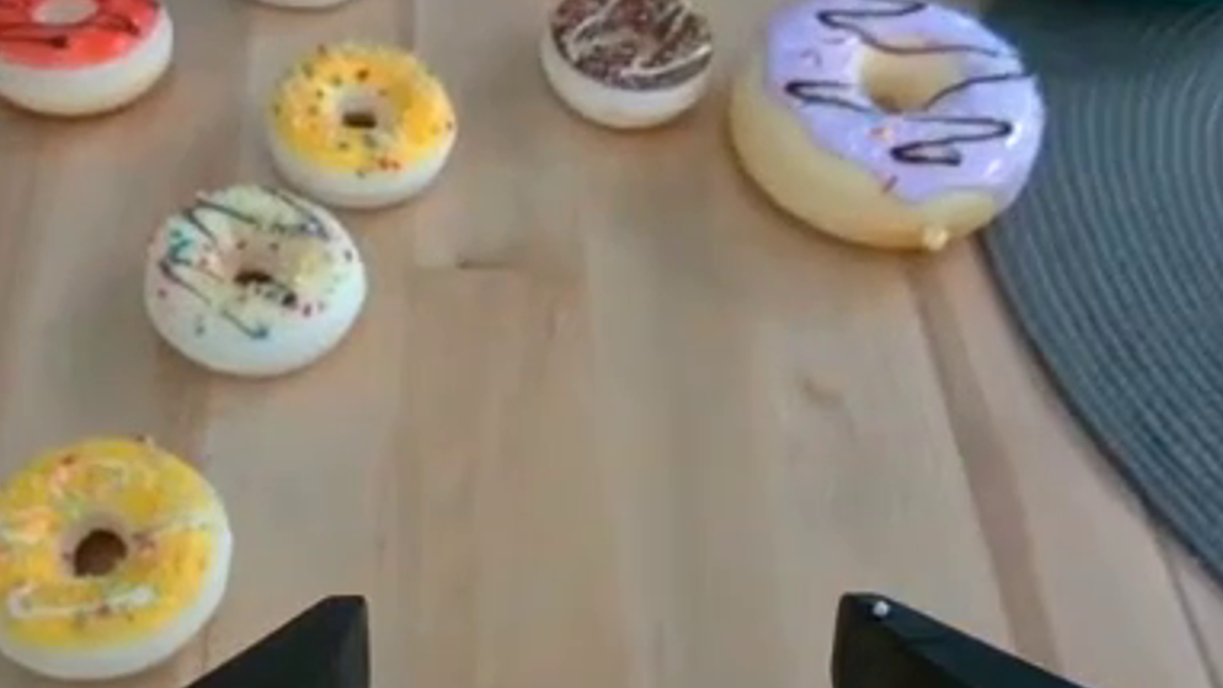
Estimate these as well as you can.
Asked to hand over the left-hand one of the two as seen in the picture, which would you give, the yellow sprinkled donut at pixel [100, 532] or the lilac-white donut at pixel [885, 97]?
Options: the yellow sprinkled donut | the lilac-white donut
the yellow sprinkled donut
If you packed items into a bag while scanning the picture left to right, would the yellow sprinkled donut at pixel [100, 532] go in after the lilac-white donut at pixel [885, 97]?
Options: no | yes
no
